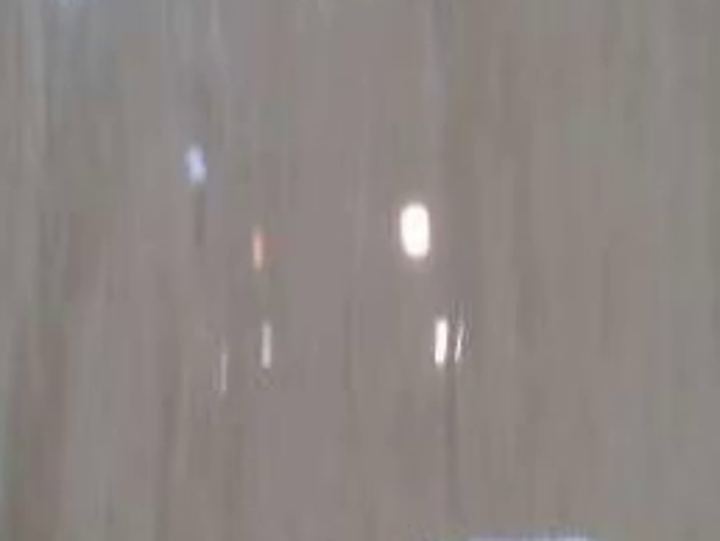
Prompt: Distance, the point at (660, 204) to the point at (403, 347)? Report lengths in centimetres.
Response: Around 9.6cm.

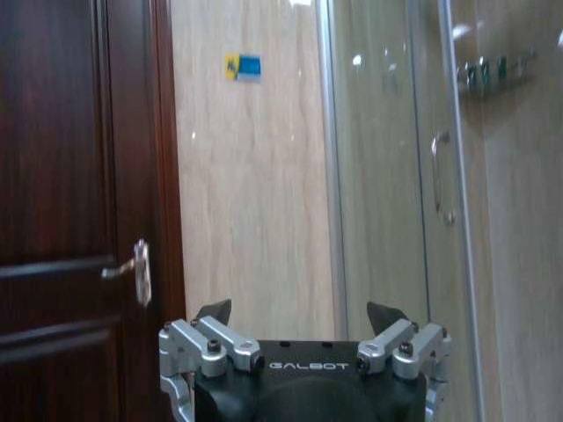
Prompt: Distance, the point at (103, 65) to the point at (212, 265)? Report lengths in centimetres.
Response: Around 57.0cm.

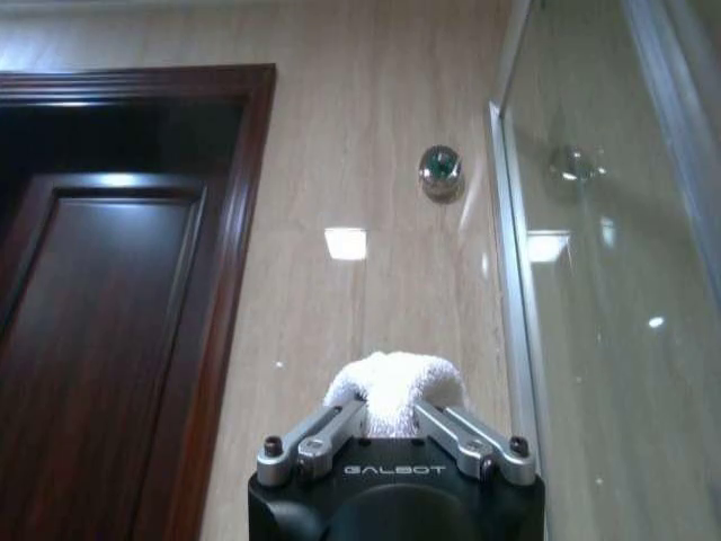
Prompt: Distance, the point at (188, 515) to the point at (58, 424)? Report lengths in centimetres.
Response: Around 39.3cm.

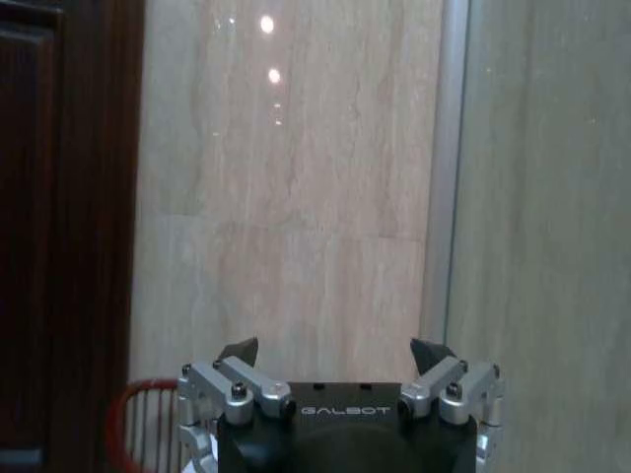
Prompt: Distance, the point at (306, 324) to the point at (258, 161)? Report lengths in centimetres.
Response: Around 23.8cm.

